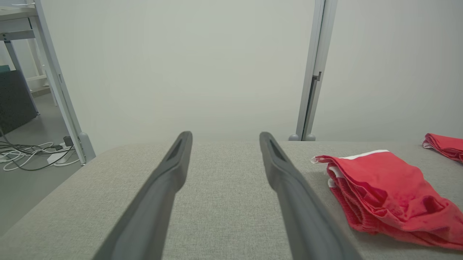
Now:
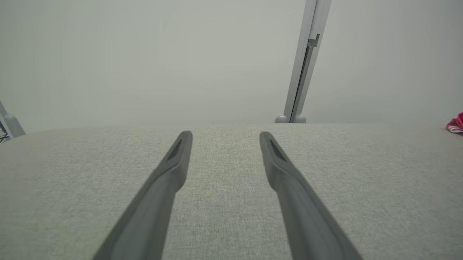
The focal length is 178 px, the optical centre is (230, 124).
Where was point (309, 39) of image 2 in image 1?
[313, 76]
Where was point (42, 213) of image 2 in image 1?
hidden
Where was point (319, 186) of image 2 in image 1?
[308, 177]
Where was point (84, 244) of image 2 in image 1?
[186, 199]
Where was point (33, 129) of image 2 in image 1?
[97, 144]
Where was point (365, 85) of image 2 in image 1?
[364, 109]
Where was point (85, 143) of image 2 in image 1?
[164, 153]
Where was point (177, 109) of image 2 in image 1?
[209, 129]
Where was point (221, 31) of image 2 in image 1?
[245, 73]
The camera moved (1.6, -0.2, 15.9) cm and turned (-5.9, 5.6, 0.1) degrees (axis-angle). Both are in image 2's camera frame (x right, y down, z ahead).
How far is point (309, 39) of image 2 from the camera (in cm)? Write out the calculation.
Same point in image 1: (313, 76)
Lens distortion: small
Corrected for the turn = (313, 76) rotated by (5.9, -5.6, -0.1) degrees = (295, 58)
Shift in y = 58 - 39 = 19 px
Pixels from centre = 58 - 124 = -66 px
Depth = (focal length * move down - pixels from centre * move ahead) / shift = (178 * (-0.2) - (-66) * 15.9) / 19 = (-35.6 - (-1049.4)) / 19 = 1013.8 / 19 = 53.4 cm
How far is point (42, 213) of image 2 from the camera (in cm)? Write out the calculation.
Same point in image 1: hidden, so can't triangulate
Depth by eye ~ 15.7 cm
